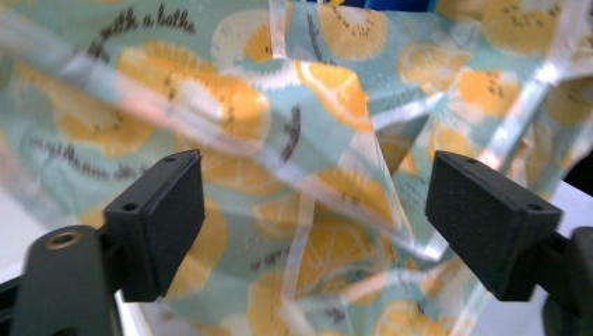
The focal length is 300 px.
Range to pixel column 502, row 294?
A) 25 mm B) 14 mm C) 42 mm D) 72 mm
D)
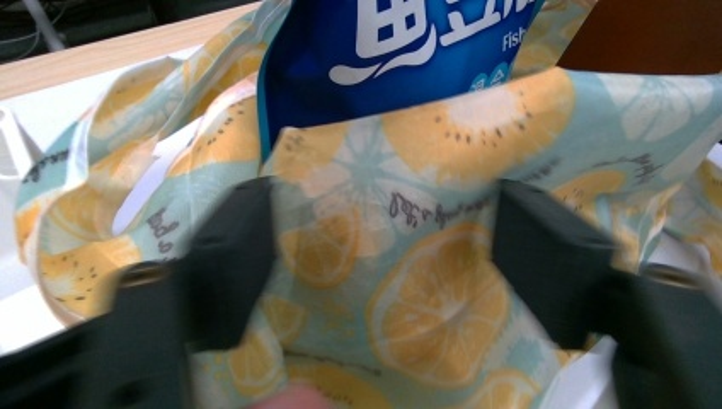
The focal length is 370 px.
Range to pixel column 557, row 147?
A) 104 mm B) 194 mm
A)
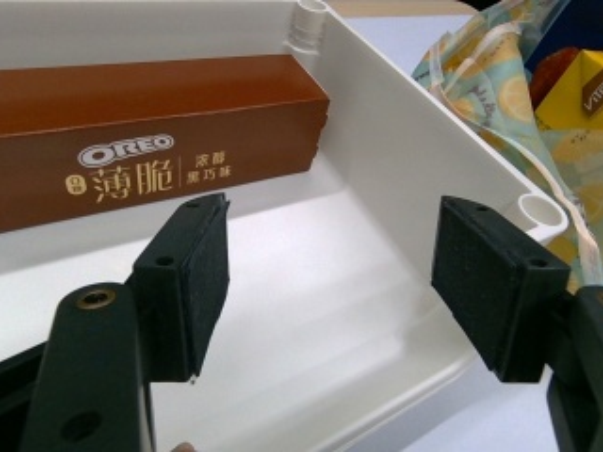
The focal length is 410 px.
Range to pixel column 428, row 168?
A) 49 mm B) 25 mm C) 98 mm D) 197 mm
D)
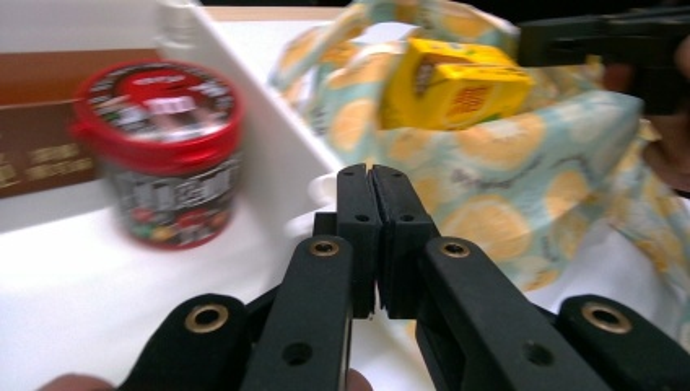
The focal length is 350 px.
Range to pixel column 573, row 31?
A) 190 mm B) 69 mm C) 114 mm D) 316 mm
A)
